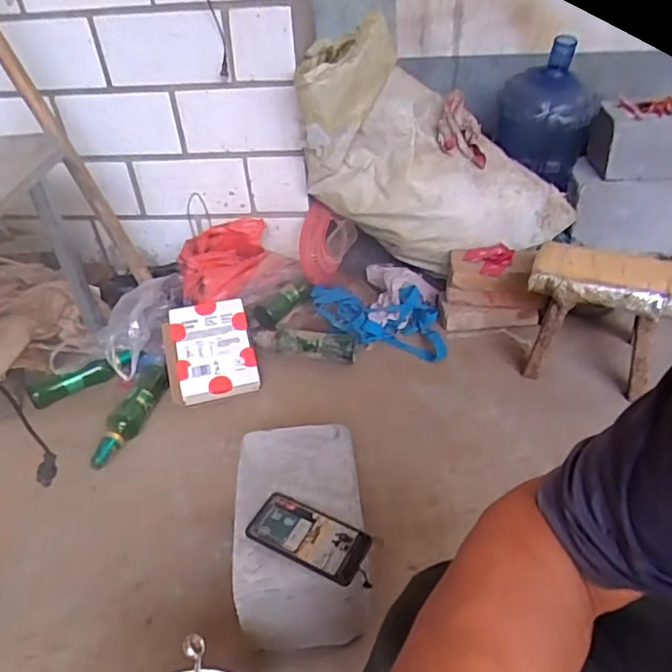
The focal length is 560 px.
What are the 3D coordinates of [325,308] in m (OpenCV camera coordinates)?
(-0.025, -0.068, 1.358)

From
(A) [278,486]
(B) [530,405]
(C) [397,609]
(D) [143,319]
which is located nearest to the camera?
(C) [397,609]

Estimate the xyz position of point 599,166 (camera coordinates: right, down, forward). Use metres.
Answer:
(0.672, -0.432, 1.415)

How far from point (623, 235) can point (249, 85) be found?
0.938m

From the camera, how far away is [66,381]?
1.243 metres

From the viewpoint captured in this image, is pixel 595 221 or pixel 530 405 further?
pixel 595 221

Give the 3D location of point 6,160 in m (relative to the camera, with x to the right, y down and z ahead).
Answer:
(-0.644, -0.343, 1.086)

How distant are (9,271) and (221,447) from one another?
67.0cm

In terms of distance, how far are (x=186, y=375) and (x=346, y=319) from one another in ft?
1.280

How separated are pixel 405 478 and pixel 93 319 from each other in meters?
0.796

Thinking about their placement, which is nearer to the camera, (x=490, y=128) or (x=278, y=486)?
(x=278, y=486)

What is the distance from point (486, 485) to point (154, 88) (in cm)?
107.6

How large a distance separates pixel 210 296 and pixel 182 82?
470 mm

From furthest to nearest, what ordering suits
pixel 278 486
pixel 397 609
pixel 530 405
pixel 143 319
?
1. pixel 143 319
2. pixel 530 405
3. pixel 278 486
4. pixel 397 609

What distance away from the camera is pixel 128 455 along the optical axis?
1115mm

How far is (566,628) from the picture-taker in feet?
0.931

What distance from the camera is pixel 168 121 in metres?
1.336

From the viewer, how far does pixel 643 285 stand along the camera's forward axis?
97.3 centimetres

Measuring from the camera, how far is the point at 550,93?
1.161 meters

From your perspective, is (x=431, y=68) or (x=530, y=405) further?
(x=431, y=68)

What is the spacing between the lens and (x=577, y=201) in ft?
4.343

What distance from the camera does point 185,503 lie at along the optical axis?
1.031 m

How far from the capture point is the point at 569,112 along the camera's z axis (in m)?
1.182
